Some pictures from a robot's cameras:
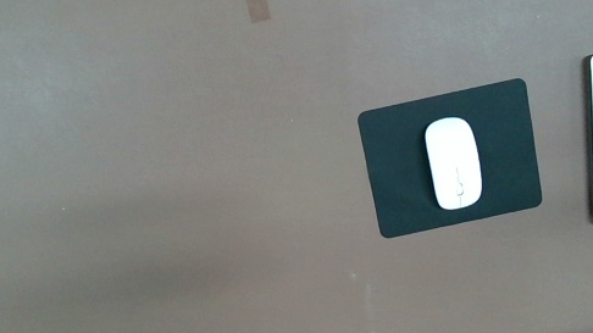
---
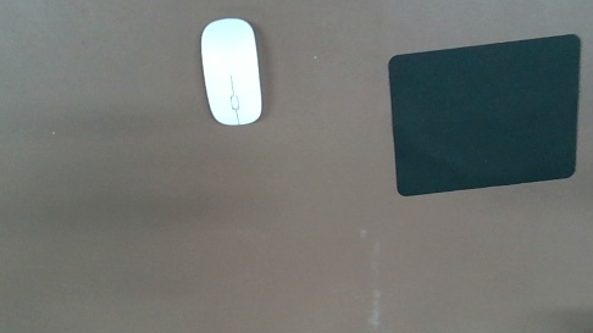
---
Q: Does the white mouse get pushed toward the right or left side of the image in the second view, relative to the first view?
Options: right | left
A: left
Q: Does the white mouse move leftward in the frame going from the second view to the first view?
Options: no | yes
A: no
